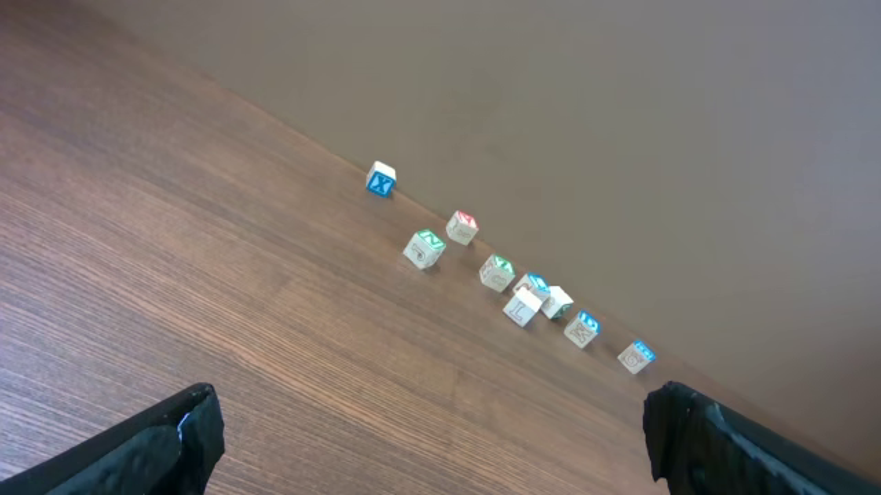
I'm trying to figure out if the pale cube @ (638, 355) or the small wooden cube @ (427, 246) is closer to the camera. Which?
The small wooden cube.
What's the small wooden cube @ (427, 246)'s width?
3.8 centimeters.
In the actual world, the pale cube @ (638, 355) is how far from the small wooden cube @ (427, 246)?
31.6 centimeters.
